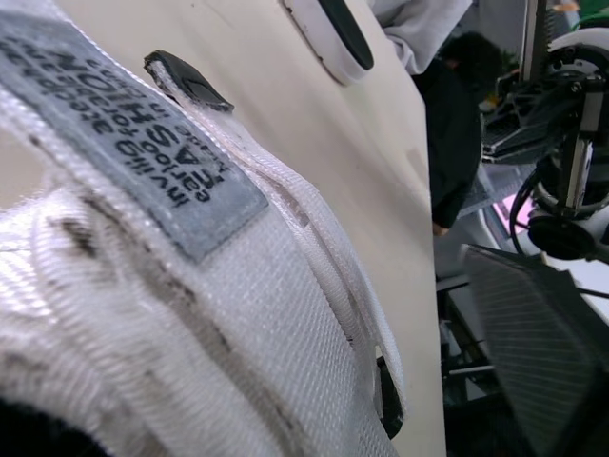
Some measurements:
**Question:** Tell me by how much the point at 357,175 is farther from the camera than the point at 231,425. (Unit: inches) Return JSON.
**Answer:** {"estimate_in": 8.6}

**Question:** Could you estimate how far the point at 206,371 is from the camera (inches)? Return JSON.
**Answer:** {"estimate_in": 2.7}

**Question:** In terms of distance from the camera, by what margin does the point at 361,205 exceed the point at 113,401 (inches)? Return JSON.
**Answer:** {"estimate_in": 8.3}

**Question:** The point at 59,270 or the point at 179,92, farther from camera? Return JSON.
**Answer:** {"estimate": "point at 179,92"}

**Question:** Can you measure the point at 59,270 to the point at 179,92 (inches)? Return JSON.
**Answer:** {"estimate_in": 3.4}

